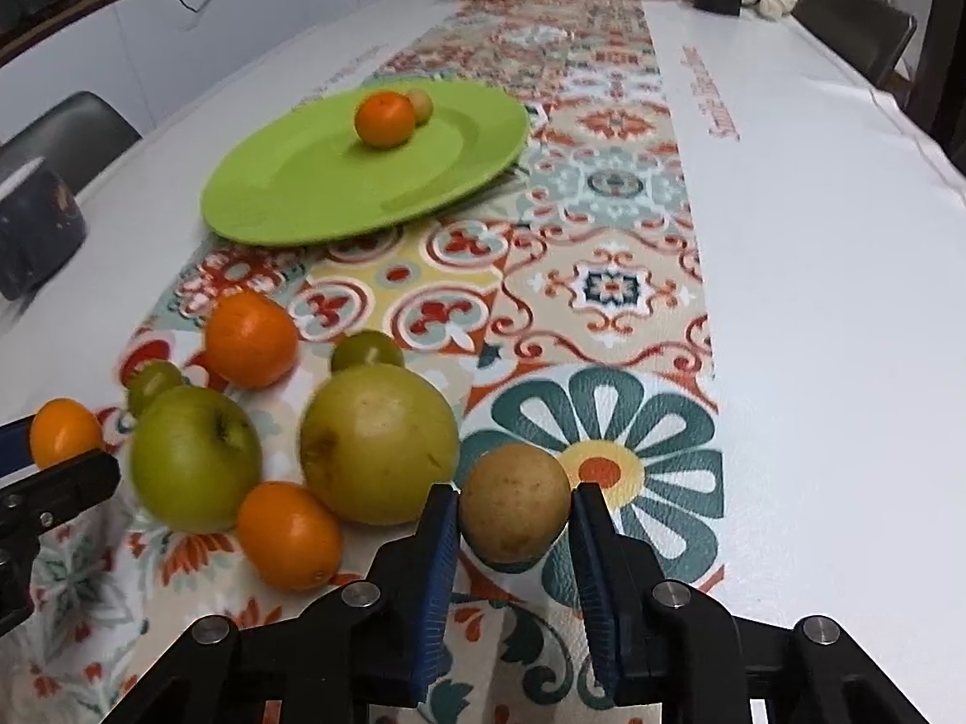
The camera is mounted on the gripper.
need width of the small brown round fruit
No need to be exact.

About 25 millimetres, judging by the image.

please estimate depth for the small brown round fruit
No need to be exact.

About 106 millimetres.

